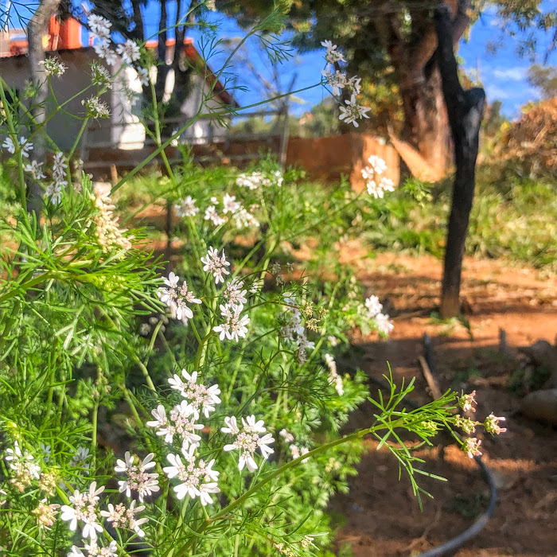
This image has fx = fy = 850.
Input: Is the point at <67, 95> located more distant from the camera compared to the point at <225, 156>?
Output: No
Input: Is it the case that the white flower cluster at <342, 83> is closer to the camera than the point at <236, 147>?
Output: Yes
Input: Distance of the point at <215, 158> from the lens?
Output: 24.0 inches
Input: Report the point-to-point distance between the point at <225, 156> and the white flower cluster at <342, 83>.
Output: 8.3 inches
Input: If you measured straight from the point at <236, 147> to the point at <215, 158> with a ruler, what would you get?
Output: 0.8 inches
